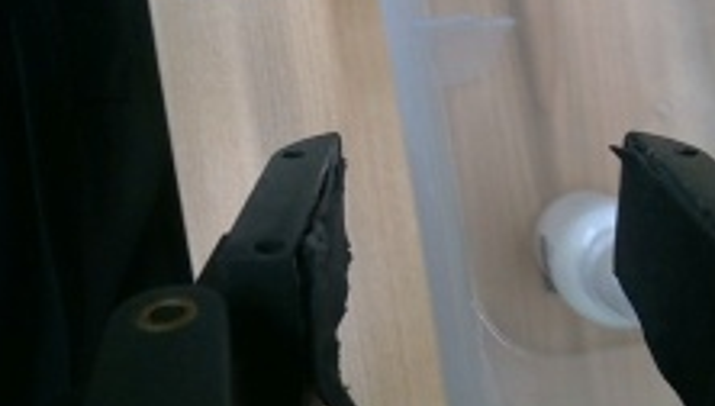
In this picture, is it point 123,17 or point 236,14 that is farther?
point 123,17

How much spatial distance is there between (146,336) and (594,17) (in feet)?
0.608

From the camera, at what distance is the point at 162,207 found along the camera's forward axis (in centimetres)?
29.5

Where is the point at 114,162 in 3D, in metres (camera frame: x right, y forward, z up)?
(-0.093, 0.280, 0.016)

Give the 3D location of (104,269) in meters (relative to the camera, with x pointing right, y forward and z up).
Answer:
(-0.096, 0.283, -0.025)

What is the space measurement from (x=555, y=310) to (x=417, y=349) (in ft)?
0.150

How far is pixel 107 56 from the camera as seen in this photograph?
277mm

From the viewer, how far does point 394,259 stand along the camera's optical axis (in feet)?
0.744

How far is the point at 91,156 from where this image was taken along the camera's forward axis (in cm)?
27.3

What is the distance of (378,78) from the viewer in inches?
8.77

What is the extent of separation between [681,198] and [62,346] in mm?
254

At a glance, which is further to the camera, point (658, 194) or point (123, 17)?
point (123, 17)

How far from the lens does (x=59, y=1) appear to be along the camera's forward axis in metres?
0.263

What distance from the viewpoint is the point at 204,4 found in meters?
0.228

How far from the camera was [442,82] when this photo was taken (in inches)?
8.64

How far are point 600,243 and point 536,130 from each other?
40 millimetres

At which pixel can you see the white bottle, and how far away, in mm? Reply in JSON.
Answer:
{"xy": [581, 262], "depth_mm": 209}

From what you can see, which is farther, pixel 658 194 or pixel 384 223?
pixel 384 223
